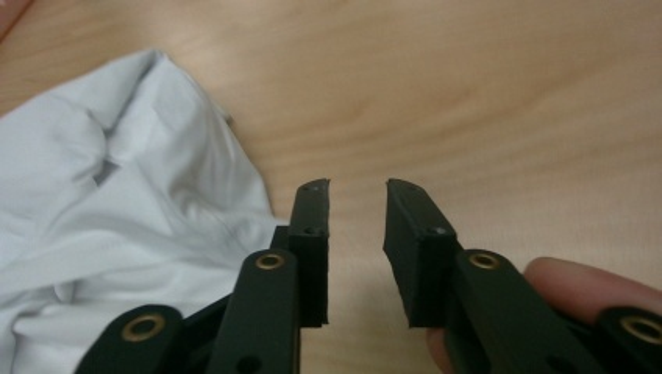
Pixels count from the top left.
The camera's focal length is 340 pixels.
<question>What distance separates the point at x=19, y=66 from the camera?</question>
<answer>33.1cm</answer>
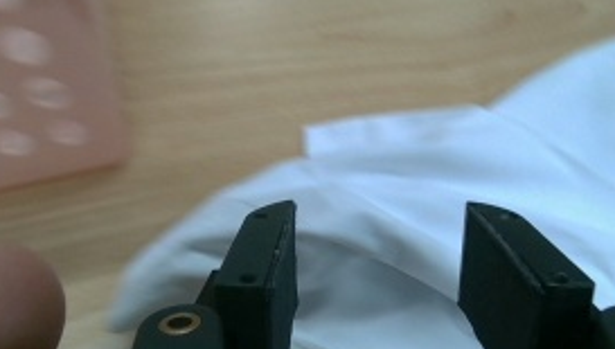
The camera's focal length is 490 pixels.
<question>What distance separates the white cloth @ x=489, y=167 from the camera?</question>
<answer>17.3cm</answer>
